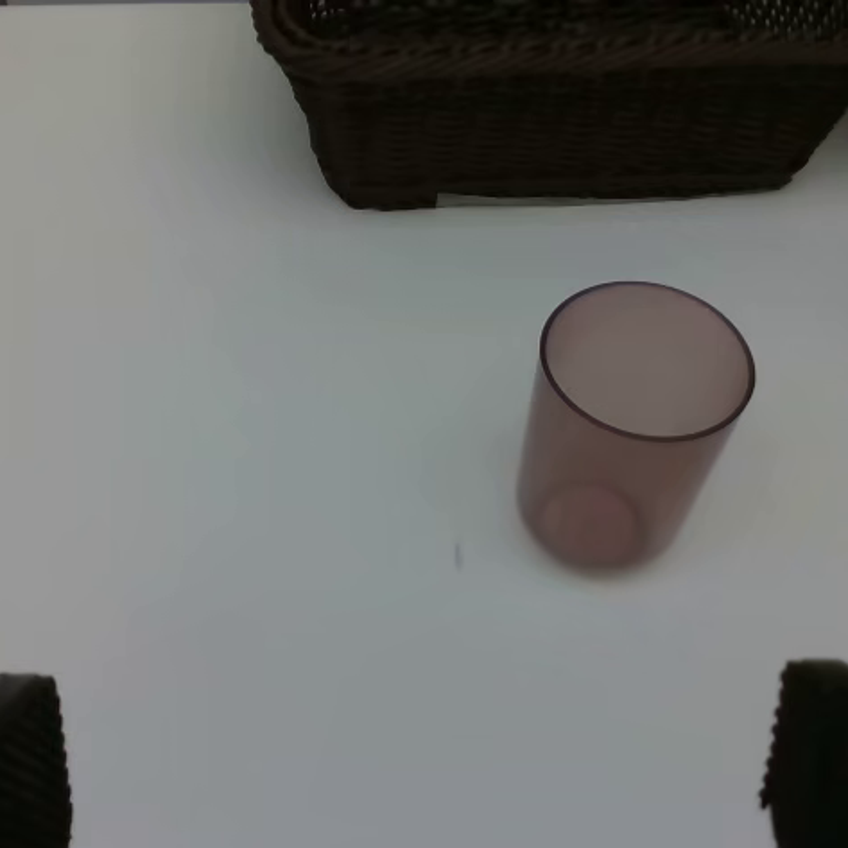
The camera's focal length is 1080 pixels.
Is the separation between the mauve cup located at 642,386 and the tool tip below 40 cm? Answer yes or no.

Yes.

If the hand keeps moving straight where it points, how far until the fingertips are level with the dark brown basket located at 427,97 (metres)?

0.385 m.

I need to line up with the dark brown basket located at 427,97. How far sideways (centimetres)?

Right: 1.6 cm.

